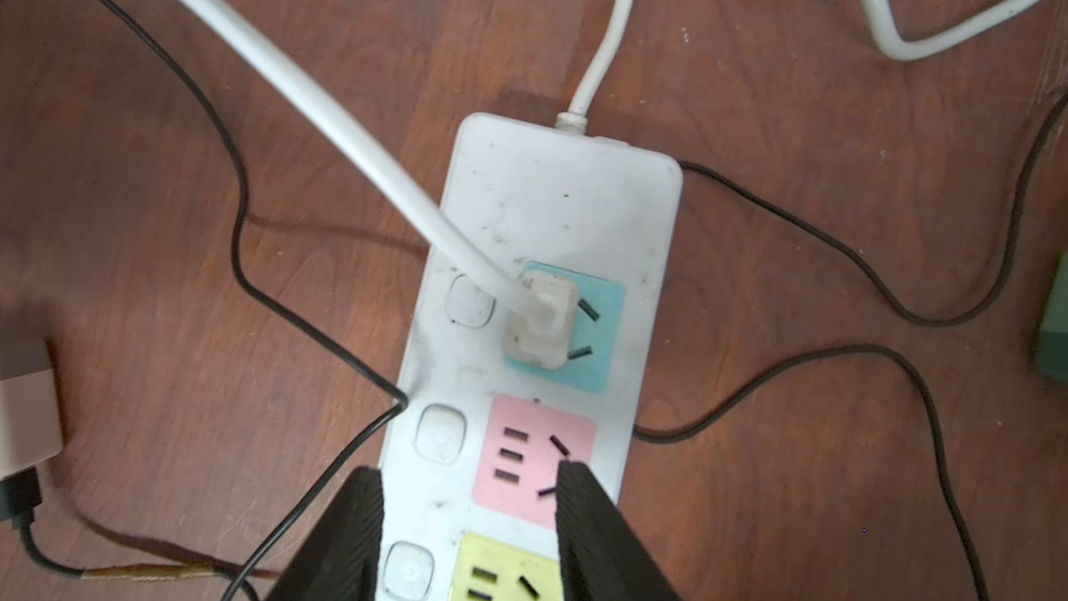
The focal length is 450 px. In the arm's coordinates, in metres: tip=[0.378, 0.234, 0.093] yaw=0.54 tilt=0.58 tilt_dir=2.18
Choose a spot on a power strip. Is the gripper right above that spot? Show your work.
Power strip: pixel (562, 202)
Where the gripper would land: (489, 431)
Gap right in the image: about 0.024 m
Gap up in the image: about 0.069 m
Image right, in the arm's axes = (cos(yaw), sin(yaw)) = (cos(0.54), sin(0.54)) = (0.858, 0.514)
Image up, in the arm's axes = (-sin(yaw), cos(yaw)) = (-0.514, 0.858)
Move = gap right * image right + gap up * image up = 0.024 * (0.858, 0.514) + 0.069 * (-0.514, 0.858) = (-0.015, 0.072) m
Target = tip + move = (0.378, 0.234) + (-0.015, 0.072) = (0.363, 0.306) m
Length of the move = sqrt((-0.015)^2 + 0.072^2) = 0.074 m
Lined up (within 0.02 m)? 0.074 >= 0.02, so no
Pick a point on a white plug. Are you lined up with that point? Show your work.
White plug: pixel (536, 340)
Where the gripper would land: (489, 431)
Gap right in the image: about 0.015 m
Gap up in the image: about 0.027 m
Image right, in the arm's axes = (cos(yaw), sin(yaw)) = (cos(0.54), sin(0.54)) = (0.858, 0.514)
Image up, in the arm's axes = (-sin(yaw), cos(yaw)) = (-0.514, 0.858)
Move = gap right * image right + gap up * image up = 0.015 * (0.858, 0.514) + 0.027 * (-0.514, 0.858) = (-0.001, 0.031) m
Target = tip + move = (0.378, 0.234) + (-0.001, 0.031) = (0.377, 0.265) m
Length of the move = sqrt((-0.001)^2 + 0.031^2) = 0.031 m
Lined up (within 0.02 m)? 0.031 >= 0.02, so no
